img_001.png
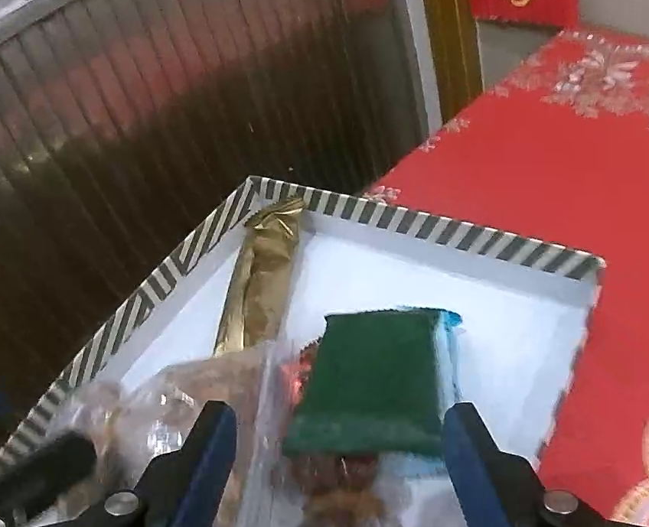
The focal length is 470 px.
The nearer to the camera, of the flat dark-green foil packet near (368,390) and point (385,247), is the flat dark-green foil packet near (368,390).
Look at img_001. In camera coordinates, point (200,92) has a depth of 44 cm.
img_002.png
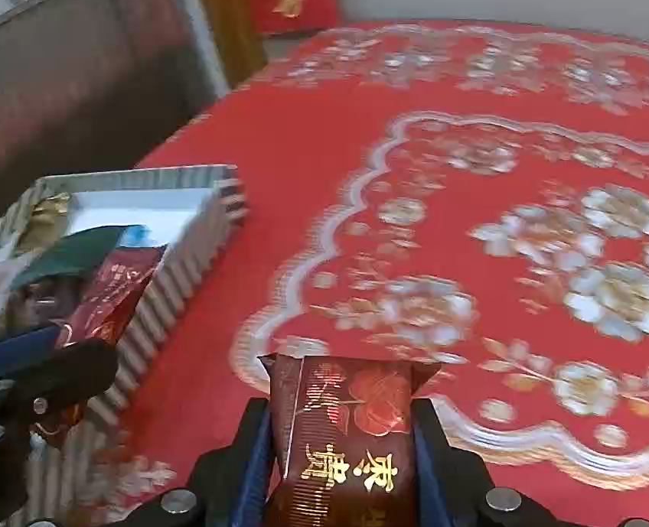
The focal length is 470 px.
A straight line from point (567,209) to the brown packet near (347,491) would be 24 cm long.
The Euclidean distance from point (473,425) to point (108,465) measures 17 cm.
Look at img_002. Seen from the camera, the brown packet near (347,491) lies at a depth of 9 cm.
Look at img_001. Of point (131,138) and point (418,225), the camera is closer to point (418,225).
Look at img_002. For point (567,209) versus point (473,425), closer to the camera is point (473,425).
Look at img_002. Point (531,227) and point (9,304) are 31 cm apart.
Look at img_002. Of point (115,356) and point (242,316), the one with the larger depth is point (242,316).
